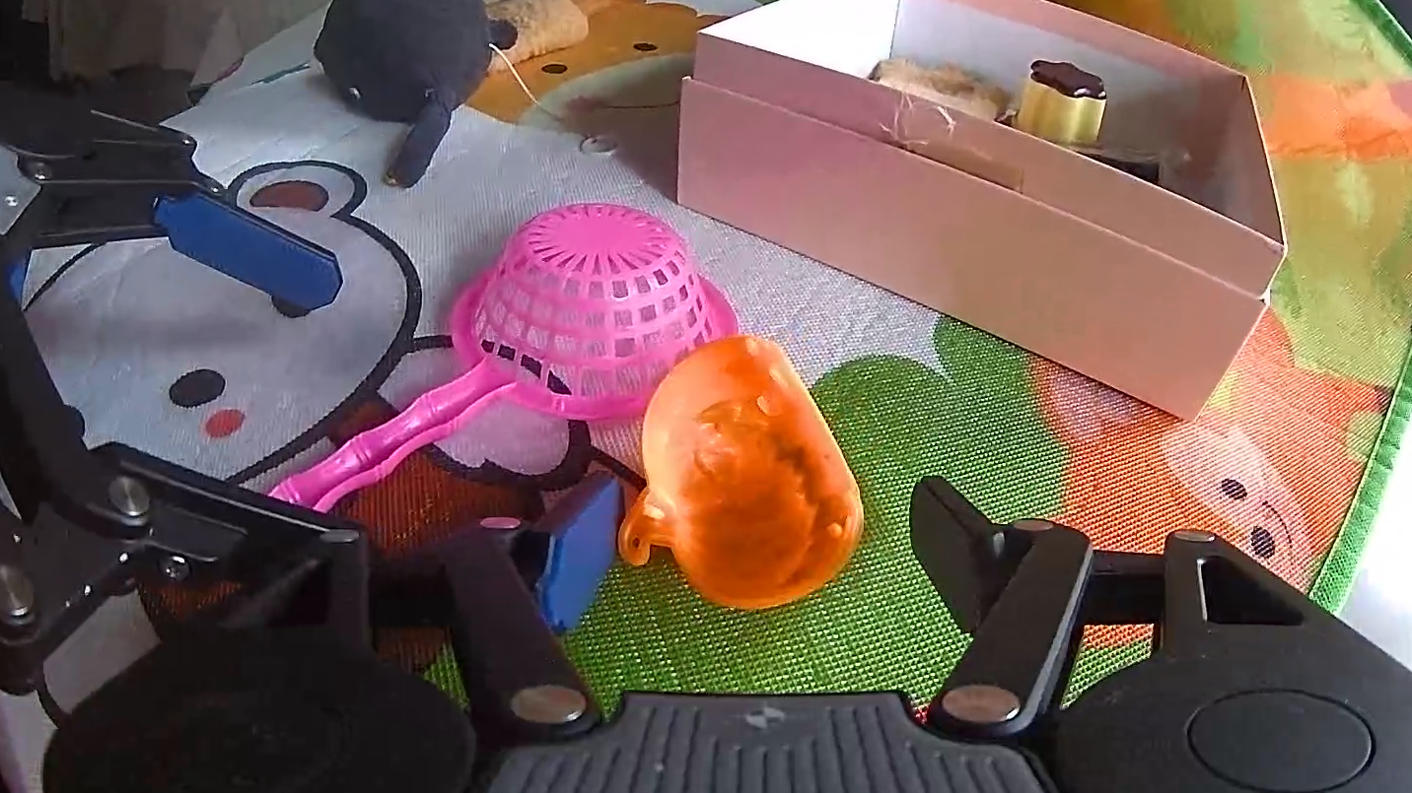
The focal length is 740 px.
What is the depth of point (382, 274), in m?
0.226
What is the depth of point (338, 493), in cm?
15.4
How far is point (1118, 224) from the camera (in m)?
0.187
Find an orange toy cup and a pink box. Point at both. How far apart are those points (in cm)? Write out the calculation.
Orange toy cup: at (754, 488), depth ≈ 14.1 cm
Pink box: at (981, 212), depth ≈ 20.8 cm
Offset in the image plane ≈ 9.1 cm
Depth offset = 20.8 − 14.1 = 6.7 cm
Distance = √(offset in the image plane² + depth offset²) = √(9.1² + 6.7²) = 11.3 cm
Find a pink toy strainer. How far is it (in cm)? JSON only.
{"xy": [597, 310], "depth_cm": 18.4}
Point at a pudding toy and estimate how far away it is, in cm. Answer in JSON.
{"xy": [1060, 103], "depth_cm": 30.7}
